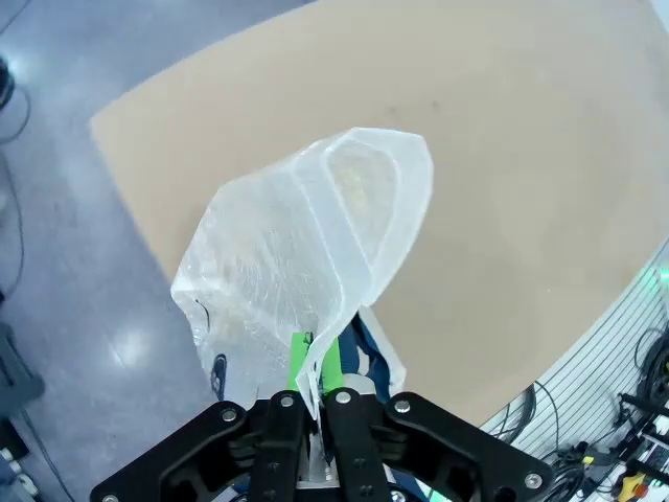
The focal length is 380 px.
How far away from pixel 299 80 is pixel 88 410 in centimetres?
145.2

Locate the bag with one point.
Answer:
(302, 272)

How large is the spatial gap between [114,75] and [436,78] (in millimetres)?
1259

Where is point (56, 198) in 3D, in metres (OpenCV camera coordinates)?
(-1.024, -0.213, 1.123)

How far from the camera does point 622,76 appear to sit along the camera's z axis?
1.631 feet

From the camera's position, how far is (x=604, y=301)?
50.7 cm

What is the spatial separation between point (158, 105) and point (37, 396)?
1410 mm

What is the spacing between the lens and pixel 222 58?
38.1cm

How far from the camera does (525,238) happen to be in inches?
18.25

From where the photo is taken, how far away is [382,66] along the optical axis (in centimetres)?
41.6

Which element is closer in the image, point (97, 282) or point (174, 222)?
point (174, 222)

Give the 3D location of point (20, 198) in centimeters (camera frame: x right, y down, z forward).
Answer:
(-121.7, -22.3, 109.3)

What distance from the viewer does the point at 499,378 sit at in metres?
0.468

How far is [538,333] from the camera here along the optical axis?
0.478 meters

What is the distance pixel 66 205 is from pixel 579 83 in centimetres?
152.5

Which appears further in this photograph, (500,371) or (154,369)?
(154,369)

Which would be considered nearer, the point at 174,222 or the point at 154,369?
the point at 174,222

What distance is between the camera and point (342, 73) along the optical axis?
16.04 inches
